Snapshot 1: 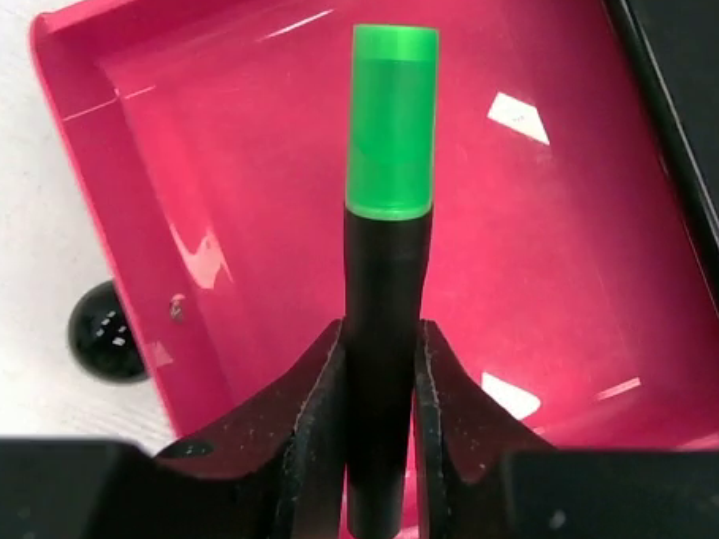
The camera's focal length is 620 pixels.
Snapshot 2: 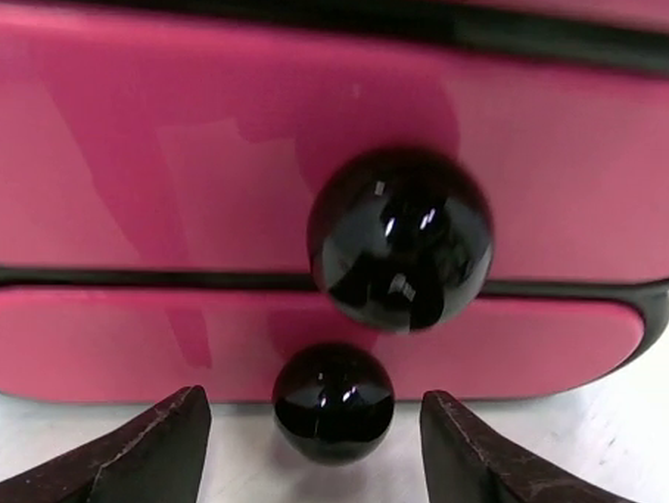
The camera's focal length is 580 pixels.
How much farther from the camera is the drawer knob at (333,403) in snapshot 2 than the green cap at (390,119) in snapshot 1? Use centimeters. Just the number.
2.8
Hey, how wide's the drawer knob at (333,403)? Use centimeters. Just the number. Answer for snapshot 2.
2.8
